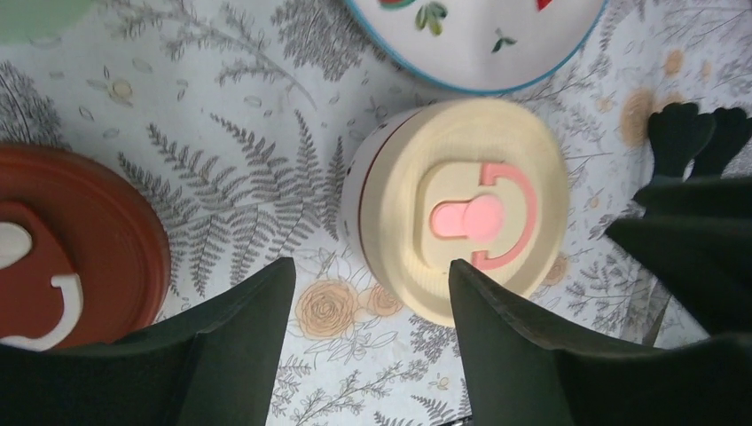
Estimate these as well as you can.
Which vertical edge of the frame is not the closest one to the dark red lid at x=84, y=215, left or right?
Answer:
right
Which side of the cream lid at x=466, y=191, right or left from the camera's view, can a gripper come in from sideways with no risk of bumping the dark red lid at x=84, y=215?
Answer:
right
